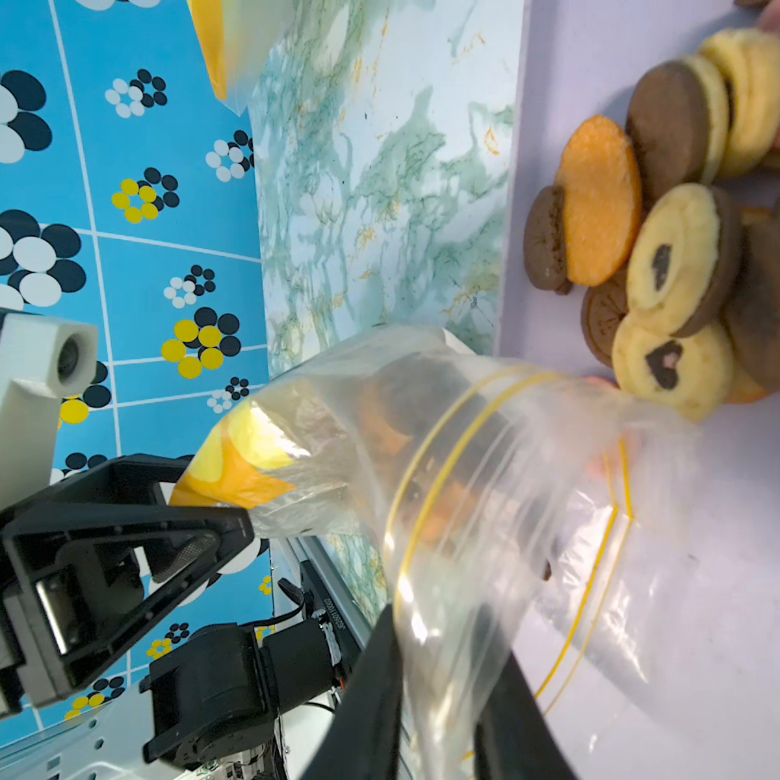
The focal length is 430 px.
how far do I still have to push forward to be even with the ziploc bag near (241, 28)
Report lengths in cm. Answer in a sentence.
Only counting the approach direction, the ziploc bag near (241, 28) is forward of the fingertip plane by 29.9 centimetres.
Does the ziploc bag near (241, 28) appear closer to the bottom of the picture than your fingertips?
No.
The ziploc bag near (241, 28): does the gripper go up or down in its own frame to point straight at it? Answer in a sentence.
To aim directly at the ziploc bag near (241, 28), the end effector must shift, in its own frame, up.
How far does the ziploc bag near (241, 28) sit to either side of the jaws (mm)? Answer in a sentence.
The side offset from the fingertips to the ziploc bag near (241, 28) works out to 127 millimetres left.
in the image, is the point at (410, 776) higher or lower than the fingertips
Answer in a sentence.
In the image, the point at (410, 776) appears lower than the fingertips.
